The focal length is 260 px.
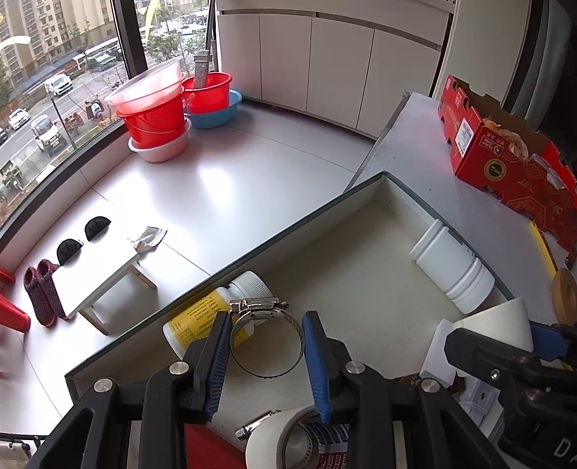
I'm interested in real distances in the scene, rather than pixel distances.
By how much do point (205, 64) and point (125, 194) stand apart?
770mm

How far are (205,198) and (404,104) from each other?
79.2 centimetres

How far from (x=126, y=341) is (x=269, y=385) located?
8.9 cm

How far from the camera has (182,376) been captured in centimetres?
6.8

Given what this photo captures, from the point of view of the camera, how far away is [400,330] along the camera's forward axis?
0.161m

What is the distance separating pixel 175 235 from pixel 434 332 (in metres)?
0.872

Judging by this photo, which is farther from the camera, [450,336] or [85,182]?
[85,182]

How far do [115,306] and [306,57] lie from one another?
4.328ft

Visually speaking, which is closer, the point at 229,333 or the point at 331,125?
the point at 229,333

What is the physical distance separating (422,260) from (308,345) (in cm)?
12.2

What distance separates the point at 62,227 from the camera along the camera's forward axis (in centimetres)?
85.7

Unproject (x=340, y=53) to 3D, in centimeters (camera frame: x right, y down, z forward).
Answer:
(24.9, -81.9, 93.7)

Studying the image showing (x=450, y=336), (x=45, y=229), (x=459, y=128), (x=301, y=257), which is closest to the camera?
(x=450, y=336)

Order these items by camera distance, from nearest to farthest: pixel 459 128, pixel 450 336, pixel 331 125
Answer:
1. pixel 450 336
2. pixel 459 128
3. pixel 331 125

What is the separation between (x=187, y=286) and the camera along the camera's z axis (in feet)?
2.445

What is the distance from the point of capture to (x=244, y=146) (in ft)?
3.893

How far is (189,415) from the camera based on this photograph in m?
0.059

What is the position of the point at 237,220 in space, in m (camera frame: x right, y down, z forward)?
(-0.183, -0.051, 0.914)

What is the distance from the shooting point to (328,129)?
1302 millimetres

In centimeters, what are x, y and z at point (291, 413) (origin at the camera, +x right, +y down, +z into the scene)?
(0.3, 8.1, 9.7)

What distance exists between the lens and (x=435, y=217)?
0.621 feet

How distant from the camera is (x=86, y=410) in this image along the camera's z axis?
0.144ft
